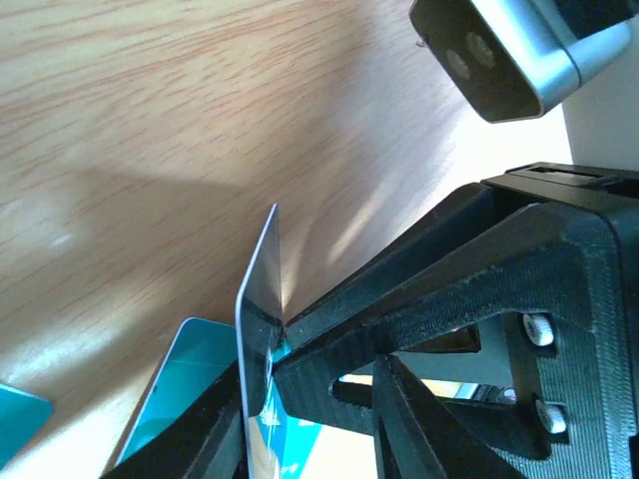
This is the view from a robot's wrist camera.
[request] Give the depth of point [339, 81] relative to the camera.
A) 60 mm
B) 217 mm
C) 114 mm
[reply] C) 114 mm
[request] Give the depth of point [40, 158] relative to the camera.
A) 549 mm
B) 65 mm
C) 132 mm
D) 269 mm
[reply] B) 65 mm
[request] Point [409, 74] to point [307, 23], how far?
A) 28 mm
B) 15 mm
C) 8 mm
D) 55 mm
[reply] D) 55 mm
